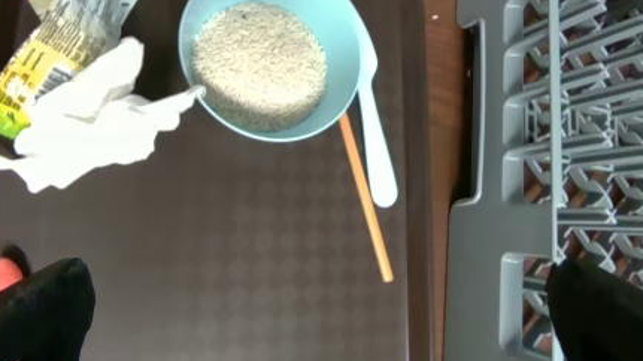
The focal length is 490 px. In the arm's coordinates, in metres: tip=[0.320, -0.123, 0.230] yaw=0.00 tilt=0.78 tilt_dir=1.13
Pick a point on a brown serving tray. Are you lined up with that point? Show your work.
Brown serving tray: pixel (217, 230)
Where the gripper would land if lowered vertically: (178, 243)
Offset right in the image ≈ 0.024 m
Offset up in the image ≈ 0.009 m
Image right, in the arm's axes = (cos(yaw), sin(yaw)) = (cos(0.00), sin(0.00)) = (1.000, 0.000)
Image up, in the arm's axes = (-sin(yaw), cos(yaw)) = (0.000, 1.000)
Move = offset right × image right + offset up × image up = 0.024 × (1.000, 0.000) + 0.009 × (0.000, 1.000) = (0.024, 0.009) m
Goal = tip + move = (0.320, -0.123) + (0.024, 0.009) = (0.344, -0.114) m
Length of the move = √(0.024² + 0.009²) = 0.026 m
Lined up (within 0.02 m)? 0.026 ≥ 0.02, so no
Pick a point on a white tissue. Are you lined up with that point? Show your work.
White tissue: pixel (93, 129)
Where the gripper would land if lowered vertically: (178, 243)
Offset right in the image ≈ -0.055 m
Offset up in the image ≈ 0.063 m
Image right, in the arm's axes = (cos(yaw), sin(yaw)) = (cos(0.00), sin(0.00)) = (1.000, 0.000)
Image up, in the arm's axes = (-sin(yaw), cos(yaw)) = (0.000, 1.000)
Move = offset right × image right + offset up × image up = -0.055 × (1.000, 0.000) + 0.063 × (0.000, 1.000) = (-0.055, 0.063) m
Goal = tip + move = (0.320, -0.123) + (-0.055, 0.063) = (0.265, -0.060) m
Length of the move = √((-0.055)² + 0.063²) = 0.084 m
Lined up (within 0.02 m)? 0.084 ≥ 0.02, so no
